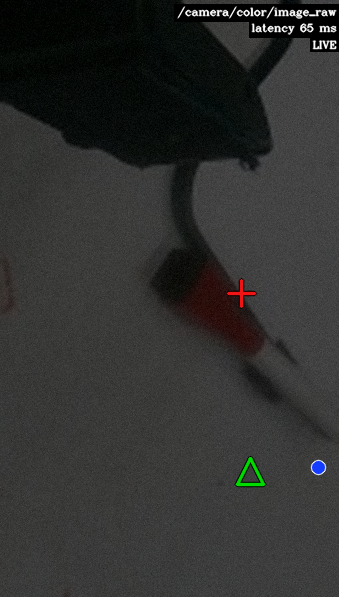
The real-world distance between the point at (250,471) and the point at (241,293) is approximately 76 millimetres.
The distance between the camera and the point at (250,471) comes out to 258 millimetres.
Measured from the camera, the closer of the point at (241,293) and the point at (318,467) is the point at (241,293).
